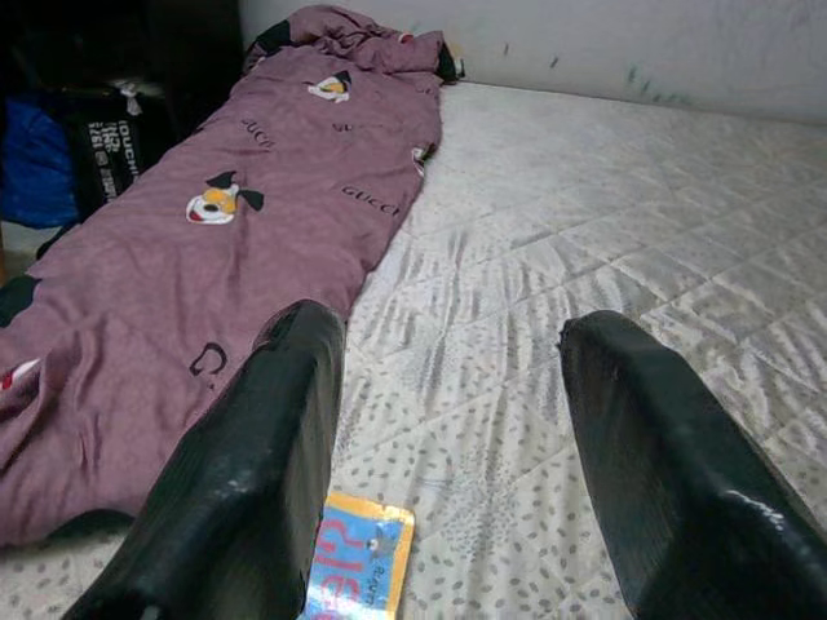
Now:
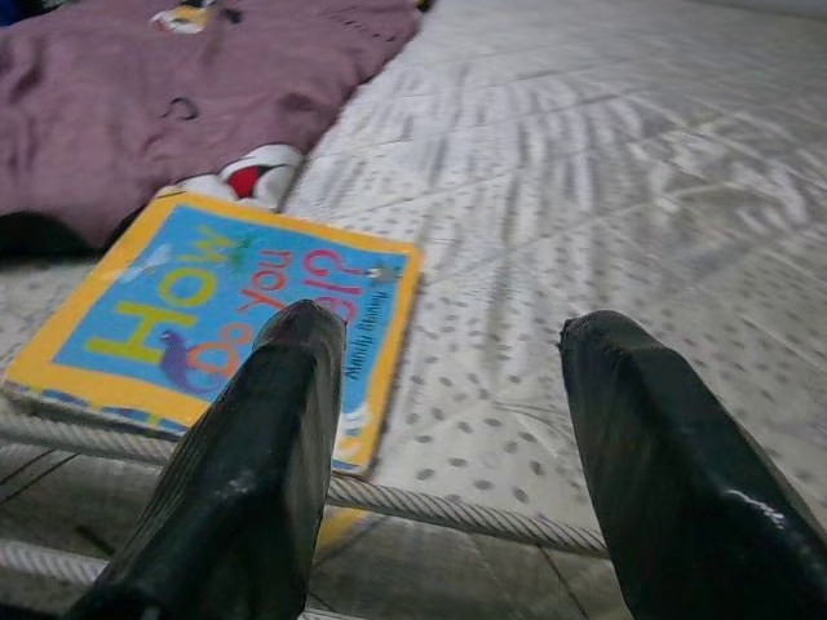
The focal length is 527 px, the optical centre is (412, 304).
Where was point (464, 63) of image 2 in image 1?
[463, 231]
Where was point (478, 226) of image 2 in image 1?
[467, 463]
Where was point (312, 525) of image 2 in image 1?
on the gripper
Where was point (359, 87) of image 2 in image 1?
[368, 276]
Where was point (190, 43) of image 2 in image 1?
[219, 247]
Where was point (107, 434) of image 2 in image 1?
out of view
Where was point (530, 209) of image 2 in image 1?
[514, 437]
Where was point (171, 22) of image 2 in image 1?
[202, 210]
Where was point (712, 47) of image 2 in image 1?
[702, 176]
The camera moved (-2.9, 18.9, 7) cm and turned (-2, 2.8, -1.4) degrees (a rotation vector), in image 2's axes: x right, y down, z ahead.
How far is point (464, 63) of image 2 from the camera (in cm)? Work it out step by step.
In image 1: (463, 231)
Lens distortion: small
Without the rotation = (463, 231) rotated by (2, -2.8, 1.4) degrees = (439, 213)
Shift in y = 213 - 63 = 150 px
Pixels from centre = 213 - 304 = -91 px
Depth = (focal length · move down - pixels from centre · move ahead) / shift = (527 · 18.9 - (-91) · 7) / 150 = (9960.3 - (-637)) / 150 = 10597.3 / 150 = 70.6 cm
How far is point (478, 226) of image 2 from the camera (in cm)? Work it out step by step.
In image 1: (467, 463)
Lens distortion: small
Without the rotation = (467, 463) rotated by (2, -2.8, 1.4) degrees = (437, 444)
Shift in y = 444 - 226 = 218 px
Pixels from centre = 444 - 304 = 140 px
Depth = (focal length · move down - pixels from centre · move ahead) / shift = (527 · 18.9 - 140 · 7) / 218 = (9960.3 - 980) / 218 = 8980.3 / 218 = 41.2 cm
